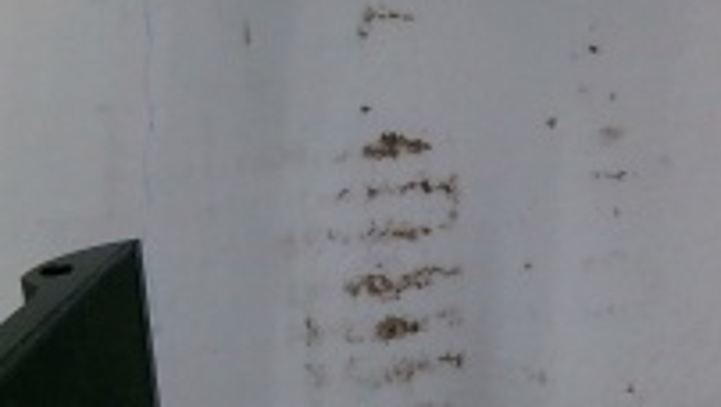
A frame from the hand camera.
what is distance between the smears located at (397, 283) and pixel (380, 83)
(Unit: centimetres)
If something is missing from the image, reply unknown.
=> 5
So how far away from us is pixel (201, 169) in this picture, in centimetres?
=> 20
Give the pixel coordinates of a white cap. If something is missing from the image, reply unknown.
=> unknown
